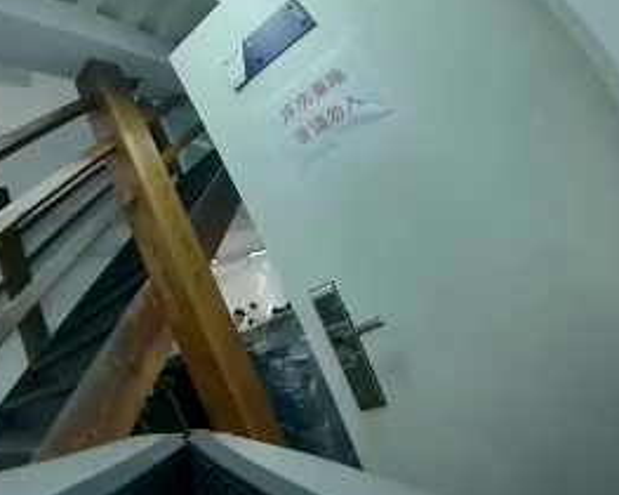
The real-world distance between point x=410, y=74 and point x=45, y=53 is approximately 131.0 cm.
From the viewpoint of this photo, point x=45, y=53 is 105.0 cm away.
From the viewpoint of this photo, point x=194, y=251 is 118.2 cm away.
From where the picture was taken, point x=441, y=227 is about 83.2 cm away.
